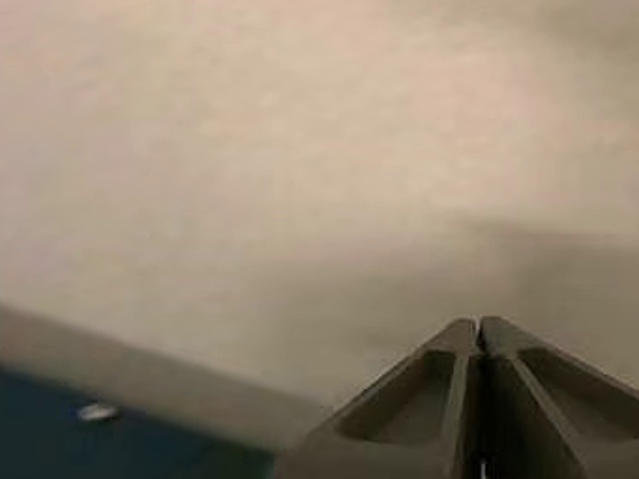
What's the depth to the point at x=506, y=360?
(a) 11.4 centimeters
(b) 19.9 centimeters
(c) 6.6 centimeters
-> (a)
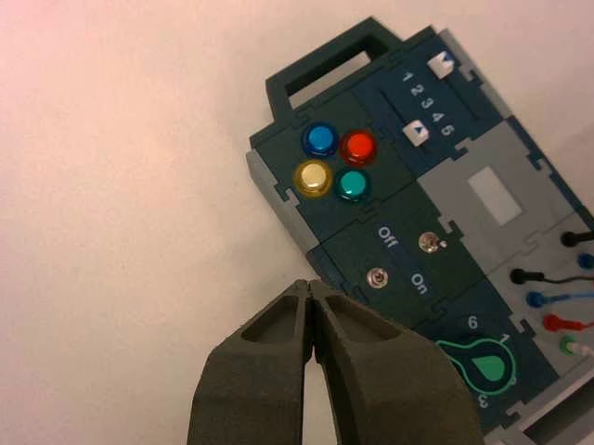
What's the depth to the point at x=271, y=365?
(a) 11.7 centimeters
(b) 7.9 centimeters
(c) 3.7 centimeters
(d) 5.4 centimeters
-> (b)
